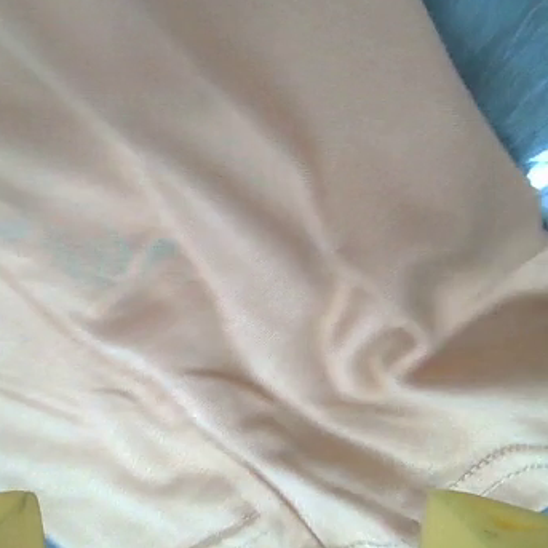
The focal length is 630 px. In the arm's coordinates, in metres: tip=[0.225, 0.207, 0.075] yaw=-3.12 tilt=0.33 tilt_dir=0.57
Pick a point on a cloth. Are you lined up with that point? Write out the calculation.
Cloth: pixel (138, 202)
Going straight down, the gripper lands at: (304, 290)
Offset right in the image ~ -0.039 m
Offset up in the image ~ 0.017 m
Image right, in the arm's axes = (cos(yaw), sin(yaw)) = (cos(-3.12), sin(-3.12)) = (-1.000, -0.022)
Image up, in the arm's axes = (-sin(yaw), cos(yaw)) = (0.022, -1.000)
Move = offset right * image right + offset up * image up = -0.039 * (-1.000, -0.022) + 0.017 * (0.022, -1.000) = (0.039, -0.016) m
Goal = tip + move = (0.225, 0.207) + (0.039, -0.016) = (0.264, 0.191) m
Length of the move = sqrt(0.039**2 + (-0.016)**2) = 0.042 m
Lined up (within 0.02 m)? 0.042 >= 0.02, so no
